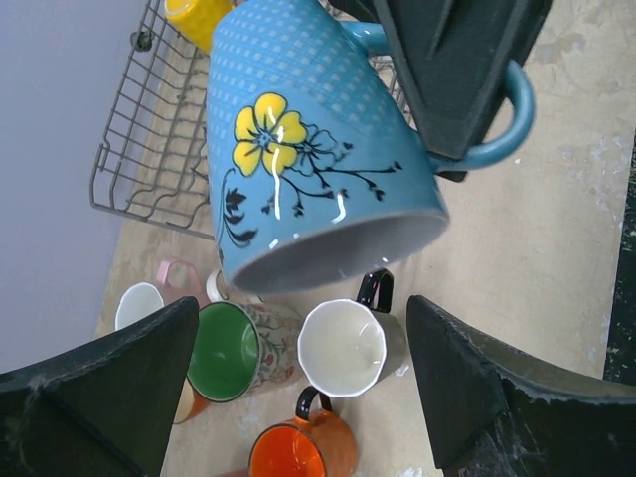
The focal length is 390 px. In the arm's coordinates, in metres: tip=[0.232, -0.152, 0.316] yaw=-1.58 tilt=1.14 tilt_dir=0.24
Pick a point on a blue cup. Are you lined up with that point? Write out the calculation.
Blue cup: at (308, 149)
Going straight down, the gripper lands at: (447, 326)
Offset right in the image ≈ 0.027 m (measured in the arm's xy plane; from this camera angle, the point appears left of the landing spot)
Offset up in the image ≈ 0.039 m
Image right, in the arm's axes = (cos(yaw), sin(yaw)) = (cos(-1.58), sin(-1.58)) = (-0.009, -1.000)
Image up, in the arm's axes = (-sin(yaw), cos(yaw)) = (1.000, -0.009)
Move = offset right · image right + offset up · image up = 0.027 · (-0.009, -1.000) + 0.039 · (1.000, -0.009) = (0.039, -0.027) m
Target = tip + move = (0.232, -0.152) + (0.039, -0.027) = (0.271, -0.179) m
Length of the move = √(0.039² + (-0.027)²) = 0.047 m
Lined up (within 0.02 m)? 0.047 ≥ 0.02, so no
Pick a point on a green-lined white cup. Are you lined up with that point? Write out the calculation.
Green-lined white cup: at (224, 350)
Going straight down, the gripper lands at: (447, 326)
Offset right in the image ≈ -0.254 m
Offset up in the image ≈ -0.026 m
Image right, in the arm's axes = (cos(yaw), sin(yaw)) = (cos(-1.58), sin(-1.58)) = (-0.009, -1.000)
Image up, in the arm's axes = (-sin(yaw), cos(yaw)) = (1.000, -0.009)
Move = offset right · image right + offset up · image up = -0.254 · (-0.009, -1.000) + (-0.026) · (1.000, -0.009) = (-0.024, 0.254) m
Target = tip + move = (0.232, -0.152) + (-0.024, 0.254) = (0.208, 0.102) m
Length of the move = √((-0.024)² + 0.254²) = 0.255 m
Lined up (within 0.02 m)? 0.255 ≥ 0.02, so no
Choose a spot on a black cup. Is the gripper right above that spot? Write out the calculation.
Black cup: at (343, 348)
Going straight down, the gripper lands at: (447, 326)
Offset right in the image ≈ -0.101 m
Offset up in the image ≈ -0.022 m
Image right, in the arm's axes = (cos(yaw), sin(yaw)) = (cos(-1.58), sin(-1.58)) = (-0.009, -1.000)
Image up, in the arm's axes = (-sin(yaw), cos(yaw)) = (1.000, -0.009)
Move = offset right · image right + offset up · image up = -0.101 · (-0.009, -1.000) + (-0.022) · (1.000, -0.009) = (-0.021, 0.101) m
Target = tip + move = (0.232, -0.152) + (-0.021, 0.101) = (0.211, -0.051) m
Length of the move = √((-0.021)² + 0.101²) = 0.103 m
Lined up (within 0.02 m)? 0.103 ≥ 0.02, so no
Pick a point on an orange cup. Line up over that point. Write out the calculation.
Orange cup: at (288, 462)
Going straight down, the gripper lands at: (447, 326)
Offset right in the image ≈ -0.178 m
Offset up in the image ≈ -0.147 m
Image right, in the arm's axes = (cos(yaw), sin(yaw)) = (cos(-1.58), sin(-1.58)) = (-0.009, -1.000)
Image up, in the arm's axes = (-sin(yaw), cos(yaw)) = (1.000, -0.009)
Move = offset right · image right + offset up · image up = -0.178 · (-0.009, -1.000) + (-0.147) · (1.000, -0.009) = (-0.145, 0.179) m
Target = tip + move = (0.232, -0.152) + (-0.145, 0.179) = (0.087, 0.027) m
Length of the move = √((-0.145)² + 0.179²) = 0.230 m
Lined up before the move (within 0.02 m)? 0.230 ≥ 0.02, so no
